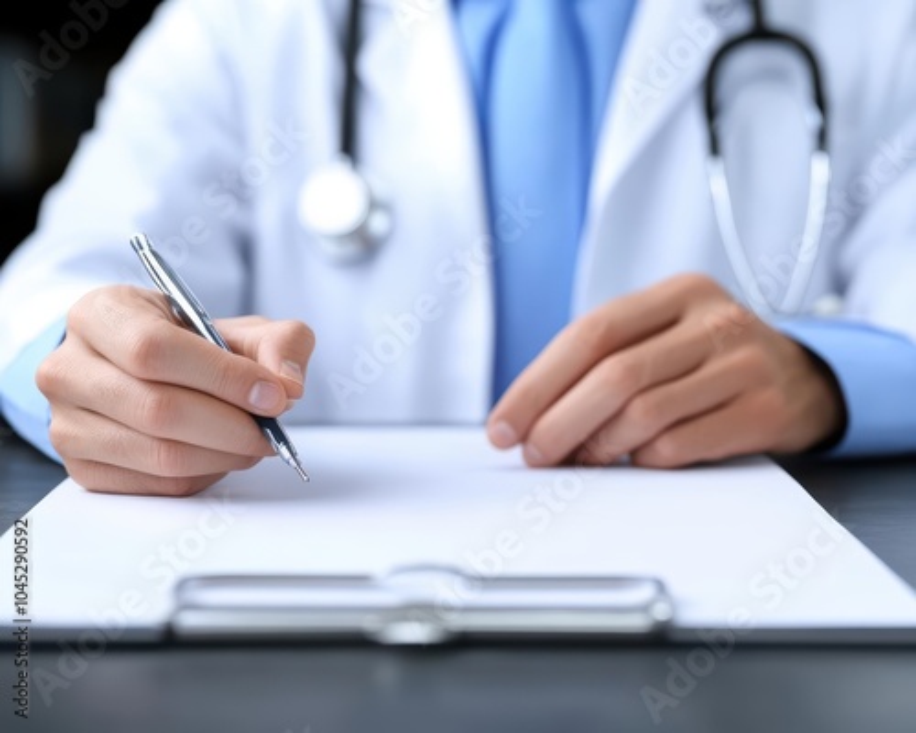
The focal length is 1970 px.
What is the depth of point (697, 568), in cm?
61.5
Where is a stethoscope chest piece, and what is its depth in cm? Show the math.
Position in the image: (343, 211)
Edges: (319, 167), (367, 255)
Size in the image = √((367 − 319)² + (255 − 167)²) = 100 px
Actual size ≈ 5.5 cm
Distance = focal length × actual size / size in the image = 1970 × 5.5 / 100 = 108.3 cm
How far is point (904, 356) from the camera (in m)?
0.906
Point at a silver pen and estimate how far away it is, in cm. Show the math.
Position in the image: (209, 334)
Edges: (136, 235), (308, 479)
Size in the image = √((308 − 136)² + (479 − 235)²) = 299 px
Actual size ≈ 10.7 cm
Distance = focal length × actual size / size in the image = 1970 × 10.7 / 299 = 70.5 cm
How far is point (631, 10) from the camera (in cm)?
114.7
